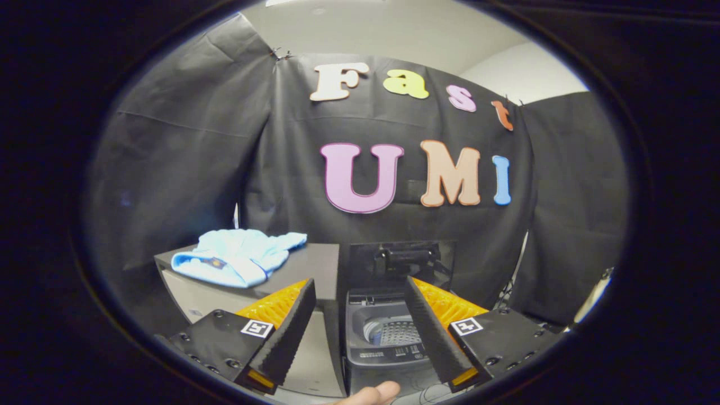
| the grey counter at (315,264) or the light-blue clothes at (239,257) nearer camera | The light-blue clothes. |
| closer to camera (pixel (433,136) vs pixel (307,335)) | Pixel (307,335). |
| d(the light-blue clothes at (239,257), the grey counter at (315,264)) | 143 millimeters. |
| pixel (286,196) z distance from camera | 661 millimeters. |
